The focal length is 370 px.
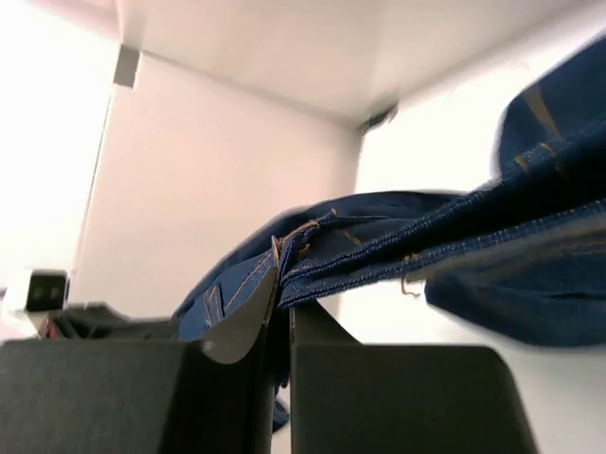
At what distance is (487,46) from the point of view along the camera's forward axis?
559 mm

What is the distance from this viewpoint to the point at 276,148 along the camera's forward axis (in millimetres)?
854

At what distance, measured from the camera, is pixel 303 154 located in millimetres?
883

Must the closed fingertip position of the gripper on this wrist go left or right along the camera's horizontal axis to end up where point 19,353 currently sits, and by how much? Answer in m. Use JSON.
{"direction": "left", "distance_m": 0.019}

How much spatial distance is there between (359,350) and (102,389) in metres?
0.02

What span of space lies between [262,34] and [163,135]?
293 mm

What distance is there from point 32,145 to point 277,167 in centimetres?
47.7

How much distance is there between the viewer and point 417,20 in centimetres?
51.9

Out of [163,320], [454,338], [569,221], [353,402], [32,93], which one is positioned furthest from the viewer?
[32,93]

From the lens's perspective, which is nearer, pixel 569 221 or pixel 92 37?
pixel 569 221

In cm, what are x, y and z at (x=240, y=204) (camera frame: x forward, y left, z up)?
(82.1, 13.8, 6.2)

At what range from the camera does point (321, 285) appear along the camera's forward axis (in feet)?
0.37

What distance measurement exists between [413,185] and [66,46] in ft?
2.33

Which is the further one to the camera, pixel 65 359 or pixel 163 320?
pixel 163 320

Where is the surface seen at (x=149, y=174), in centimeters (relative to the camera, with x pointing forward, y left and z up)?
(74.2, 31.0, 11.7)

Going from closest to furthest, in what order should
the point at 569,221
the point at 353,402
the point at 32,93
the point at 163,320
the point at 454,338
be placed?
1. the point at 353,402
2. the point at 569,221
3. the point at 163,320
4. the point at 454,338
5. the point at 32,93

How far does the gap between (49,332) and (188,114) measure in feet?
1.82

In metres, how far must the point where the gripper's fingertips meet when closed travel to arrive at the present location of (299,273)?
0.03

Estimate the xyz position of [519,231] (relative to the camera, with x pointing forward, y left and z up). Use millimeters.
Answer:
(106, -63, 0)

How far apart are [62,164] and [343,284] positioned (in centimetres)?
76.6

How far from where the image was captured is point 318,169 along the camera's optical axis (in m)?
0.90

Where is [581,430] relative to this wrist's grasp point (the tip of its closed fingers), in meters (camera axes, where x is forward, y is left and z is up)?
(0.231, -0.294, -0.189)

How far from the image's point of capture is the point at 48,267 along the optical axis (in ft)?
2.25

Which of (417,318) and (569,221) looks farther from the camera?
(417,318)

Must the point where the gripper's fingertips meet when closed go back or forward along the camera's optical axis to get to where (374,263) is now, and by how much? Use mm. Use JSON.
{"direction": "back", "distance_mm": 36}

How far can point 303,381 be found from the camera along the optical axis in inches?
1.25

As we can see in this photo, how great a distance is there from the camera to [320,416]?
0.03 metres
